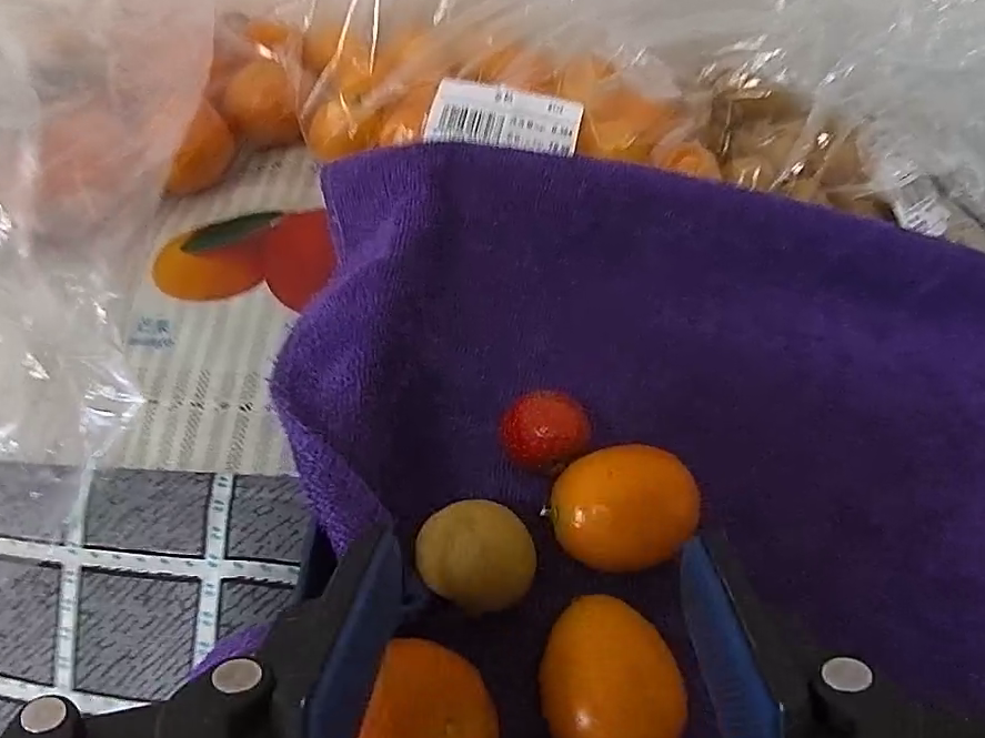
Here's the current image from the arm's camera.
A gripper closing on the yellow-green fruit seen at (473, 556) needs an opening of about 2.8 cm.
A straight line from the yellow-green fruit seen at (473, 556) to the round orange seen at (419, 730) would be 4.3 cm long.
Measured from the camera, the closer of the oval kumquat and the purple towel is the oval kumquat.
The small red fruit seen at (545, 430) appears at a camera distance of 17.3 cm.
